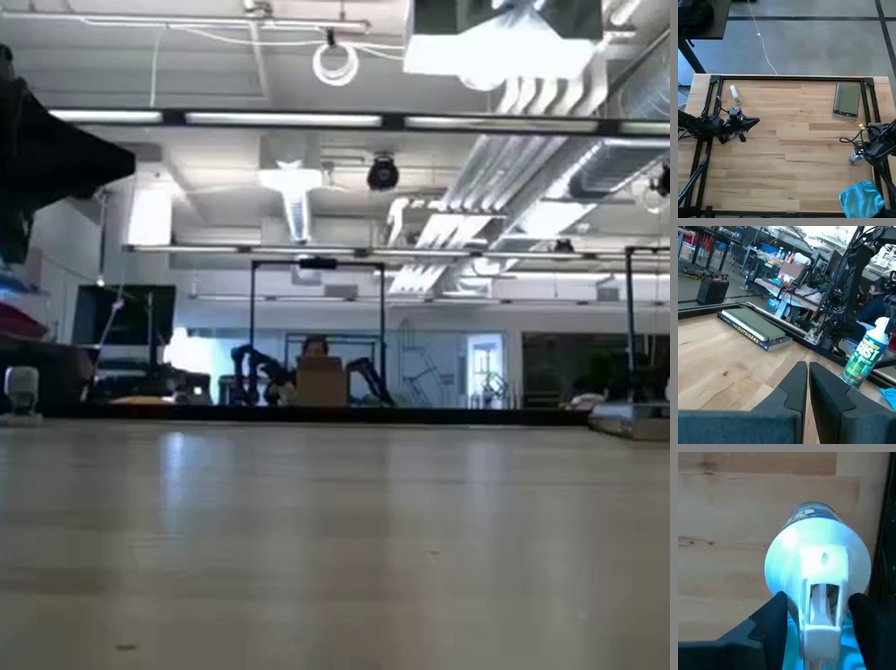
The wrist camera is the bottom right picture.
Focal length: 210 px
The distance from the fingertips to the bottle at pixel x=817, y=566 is 3.2 centimeters.
